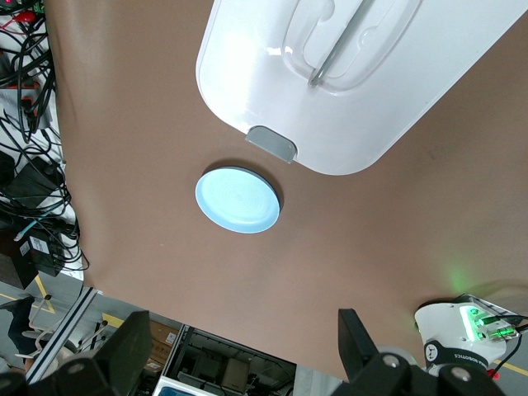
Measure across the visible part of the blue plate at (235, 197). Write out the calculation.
True size: about 16.7 cm
Edges: (199, 180), (276, 219)
Size in the image = sqrt((276 - 199)^2 + (219 - 180)^2) = 86 px
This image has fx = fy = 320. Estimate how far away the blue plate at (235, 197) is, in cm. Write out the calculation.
Depth = focal length * true size / size in the image = 320 * 16.7 / 86 = 62.1 cm
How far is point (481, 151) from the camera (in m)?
0.438
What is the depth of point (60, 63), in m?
0.538
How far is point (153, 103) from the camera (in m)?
0.489
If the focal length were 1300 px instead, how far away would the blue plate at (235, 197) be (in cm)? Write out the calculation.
Depth = focal length * true size / size in the image = 1300 * 16.7 / 86 = 252.4 cm
